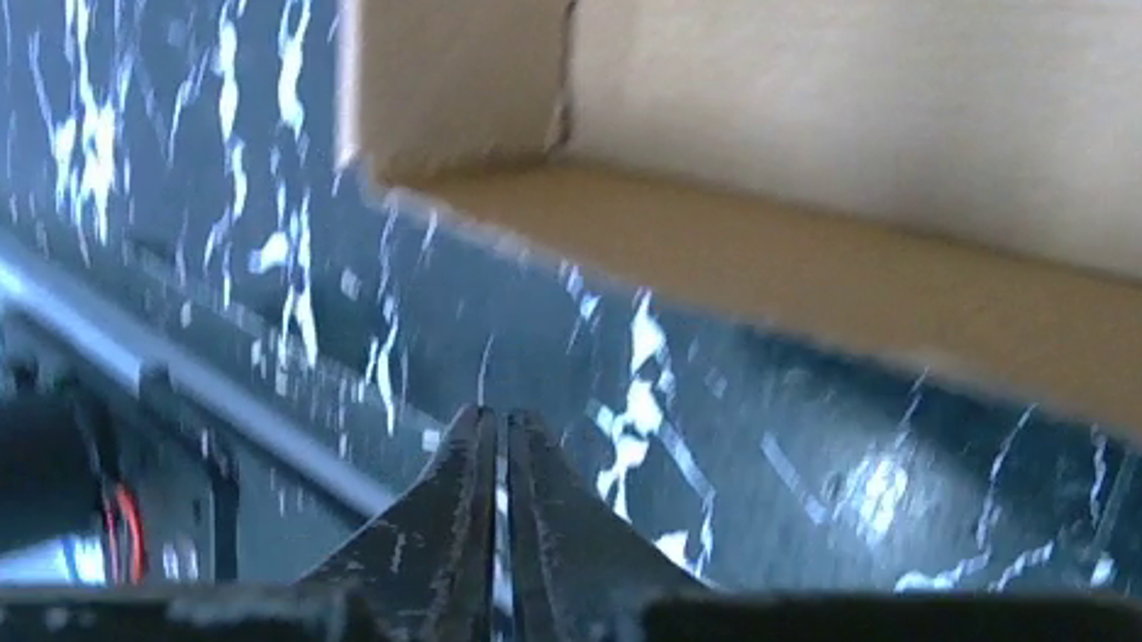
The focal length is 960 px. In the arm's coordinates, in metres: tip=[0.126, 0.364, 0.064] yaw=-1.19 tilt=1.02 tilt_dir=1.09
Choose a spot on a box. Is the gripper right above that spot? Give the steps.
Box: at (962, 135)
Where the gripper would land: (688, 387)
Offset right in the picture ≈ 0.049 m
Offset up in the picture ≈ 0.046 m
Picture right, in the arm's axes = (cos(yaw), sin(yaw)) = (cos(-1.19), sin(-1.19)) = (0.372, -0.928)
Picture up, in the arm's axes = (-sin(yaw), cos(yaw)) = (0.928, 0.372)
Move = offset right × picture right + offset up × picture up = 0.049 × (0.372, -0.928) + 0.046 × (0.928, 0.372) = (0.061, -0.028) m
Target = tip + move = (0.126, 0.364) + (0.061, -0.028) = (0.187, 0.336) m
Distance to move = √(0.061² + (-0.028)²) = 0.067 m
Lined up (within 0.02 m)? 0.067 ≥ 0.02, so no
